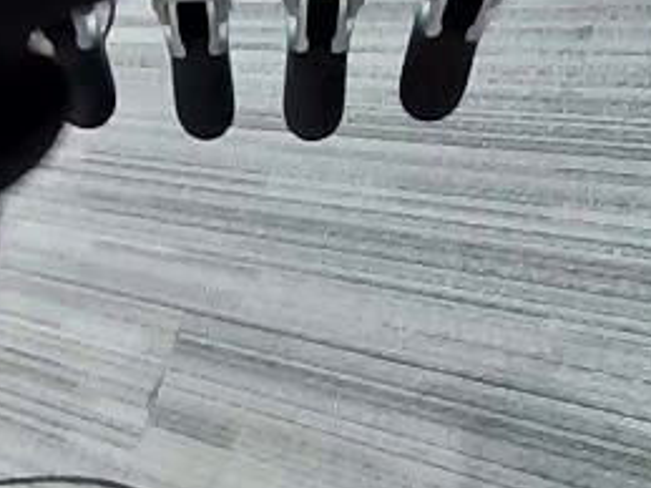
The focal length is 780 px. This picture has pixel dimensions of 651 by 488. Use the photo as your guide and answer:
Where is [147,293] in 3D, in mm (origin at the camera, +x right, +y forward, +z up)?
(-166, 725, -46)

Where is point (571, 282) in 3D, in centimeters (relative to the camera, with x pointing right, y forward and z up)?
(18.3, 59.0, -3.0)

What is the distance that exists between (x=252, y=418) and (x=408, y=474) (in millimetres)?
139

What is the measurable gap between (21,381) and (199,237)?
0.222m

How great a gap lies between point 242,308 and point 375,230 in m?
0.135

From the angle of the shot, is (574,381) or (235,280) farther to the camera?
(235,280)

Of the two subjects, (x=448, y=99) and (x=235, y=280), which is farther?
(x=235, y=280)

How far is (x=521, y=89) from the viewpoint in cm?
66.0

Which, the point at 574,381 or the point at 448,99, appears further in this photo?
the point at 574,381

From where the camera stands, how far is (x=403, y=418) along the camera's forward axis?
59.9 cm

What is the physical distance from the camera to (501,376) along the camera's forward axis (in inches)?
23.03

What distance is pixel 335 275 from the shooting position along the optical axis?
66.2cm

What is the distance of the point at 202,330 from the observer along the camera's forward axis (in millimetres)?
689

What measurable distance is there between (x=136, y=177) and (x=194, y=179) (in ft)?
0.220

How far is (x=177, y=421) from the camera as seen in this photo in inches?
26.22

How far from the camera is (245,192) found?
0.727 metres

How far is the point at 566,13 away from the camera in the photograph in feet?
2.192

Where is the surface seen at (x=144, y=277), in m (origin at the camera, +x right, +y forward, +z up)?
(-0.170, 0.732, -0.032)

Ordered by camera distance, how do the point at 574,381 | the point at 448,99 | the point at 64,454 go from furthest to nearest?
the point at 64,454 > the point at 574,381 > the point at 448,99

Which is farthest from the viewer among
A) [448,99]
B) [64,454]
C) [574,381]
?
[64,454]

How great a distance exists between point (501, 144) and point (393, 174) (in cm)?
9.2

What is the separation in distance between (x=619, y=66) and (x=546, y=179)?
0.350ft

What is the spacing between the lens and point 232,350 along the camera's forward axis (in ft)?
2.202
